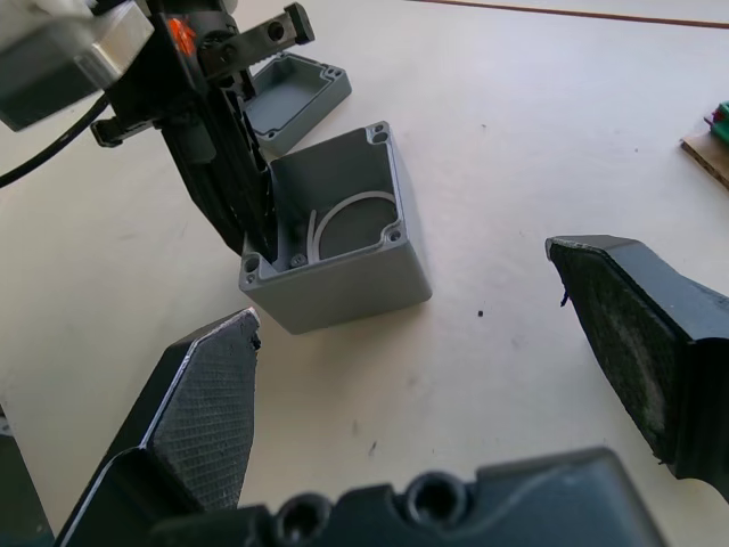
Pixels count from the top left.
Q1. What distance is the spot at pixel 219,88 from the camera at? Reply in plain English.
A1. The distance between the lens and the spot at pixel 219,88 is 0.172 meters.

Q2. What's the distance to the spot at pixel 119,483 from the camera position? Reply in plain English.
A2. The spot at pixel 119,483 is at a depth of 0.065 meters.

Q3. Find the real distance, not the image one, between the spot at pixel 420,408 and the spot at pixel 119,483. Reply in plain English.
A3. A string stretched from the spot at pixel 420,408 to the spot at pixel 119,483 would measure 0.122 meters.

Q4. I'm checking: the spot at pixel 609,195 further than 0.3 meters from the camera?
A4. no

Q5. Is the separation between the spot at pixel 463,374 and the camera under 0.4 meters?
A5. yes

Q6. how far away is the spot at pixel 420,408 from the camera in this shot
Reply in plain English.
A6. From the lens, the spot at pixel 420,408 is about 0.171 meters away.

